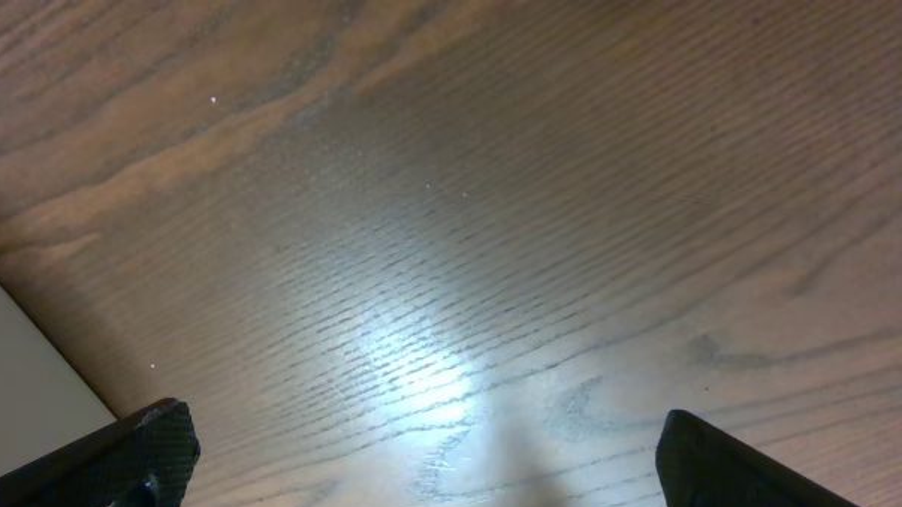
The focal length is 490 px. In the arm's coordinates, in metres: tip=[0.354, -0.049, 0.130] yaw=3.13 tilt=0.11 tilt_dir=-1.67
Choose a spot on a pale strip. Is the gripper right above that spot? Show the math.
Pale strip: at (5, 391)
Going straight down, the gripper lands at: (417, 245)
Offset right in the image ≈ -0.188 m
Offset up in the image ≈ -0.061 m
Image right, in the arm's axes = (cos(yaw), sin(yaw)) = (cos(3.13), sin(3.13)) = (-1.000, 0.012)
Image up, in the arm's axes = (-sin(yaw), cos(yaw)) = (-0.012, -1.000)
Move = offset right × image right + offset up × image up = -0.188 × (-1.000, 0.012) + (-0.061) × (-0.012, -1.000) = (0.189, 0.059) m
New position = tip + move = (0.354, -0.049) + (0.189, 0.059) = (0.543, 0.010) m
Distance to move = √(0.189² + 0.059²) = 0.198 m
Lined up (within 0.02 m)? 0.198 ≥ 0.02, so no
